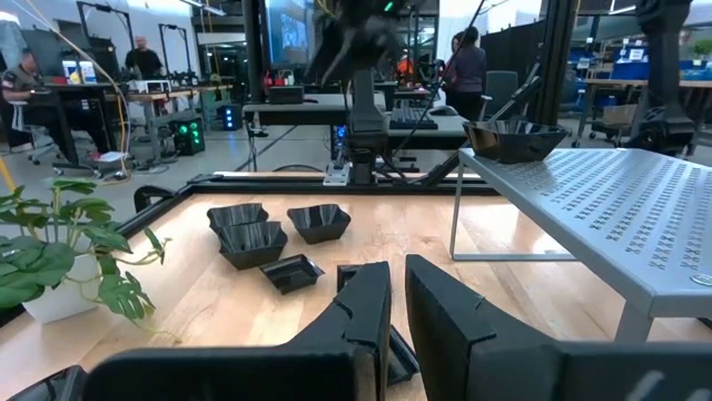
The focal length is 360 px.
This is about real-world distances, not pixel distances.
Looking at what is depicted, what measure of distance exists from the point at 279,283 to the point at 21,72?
4.79 meters

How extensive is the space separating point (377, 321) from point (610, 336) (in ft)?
1.28

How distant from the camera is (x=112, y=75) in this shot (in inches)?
161.90

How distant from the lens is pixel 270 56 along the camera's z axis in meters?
1.19

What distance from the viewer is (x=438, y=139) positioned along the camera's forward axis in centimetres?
119.7

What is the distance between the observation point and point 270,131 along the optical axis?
1.27 m

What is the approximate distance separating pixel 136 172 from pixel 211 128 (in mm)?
1572

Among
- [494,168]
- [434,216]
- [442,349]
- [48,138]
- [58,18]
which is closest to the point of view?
[442,349]

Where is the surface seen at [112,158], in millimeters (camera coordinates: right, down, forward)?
(-2827, -525, 4094)

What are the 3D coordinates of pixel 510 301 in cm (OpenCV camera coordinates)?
(17.3, 11.1, 41.0)

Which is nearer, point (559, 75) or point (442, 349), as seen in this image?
point (442, 349)

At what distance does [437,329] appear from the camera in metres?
0.07

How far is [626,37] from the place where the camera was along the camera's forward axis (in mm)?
4645

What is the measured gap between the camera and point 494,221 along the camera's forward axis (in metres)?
0.63

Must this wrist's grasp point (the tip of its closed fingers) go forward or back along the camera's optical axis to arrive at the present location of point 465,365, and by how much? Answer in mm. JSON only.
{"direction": "back", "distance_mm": 50}

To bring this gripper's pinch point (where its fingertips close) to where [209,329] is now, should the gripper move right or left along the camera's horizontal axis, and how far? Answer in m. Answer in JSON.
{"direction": "left", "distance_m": 0.163}

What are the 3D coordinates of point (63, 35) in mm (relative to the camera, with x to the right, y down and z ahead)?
(-3185, -1827, 3843)

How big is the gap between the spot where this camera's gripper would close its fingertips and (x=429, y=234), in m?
0.49

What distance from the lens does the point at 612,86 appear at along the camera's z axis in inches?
195.68

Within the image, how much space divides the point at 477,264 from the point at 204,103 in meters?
5.43

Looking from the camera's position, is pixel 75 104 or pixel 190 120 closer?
pixel 75 104

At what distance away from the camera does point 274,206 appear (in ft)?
2.36

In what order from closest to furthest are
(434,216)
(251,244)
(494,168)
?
(494,168)
(251,244)
(434,216)

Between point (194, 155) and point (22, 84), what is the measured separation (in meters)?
1.82

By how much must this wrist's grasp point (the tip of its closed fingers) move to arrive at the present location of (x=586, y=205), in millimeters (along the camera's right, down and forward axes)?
(164, -18, 163)

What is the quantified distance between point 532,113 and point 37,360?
86.9 centimetres

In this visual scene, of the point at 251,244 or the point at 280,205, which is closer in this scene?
the point at 251,244
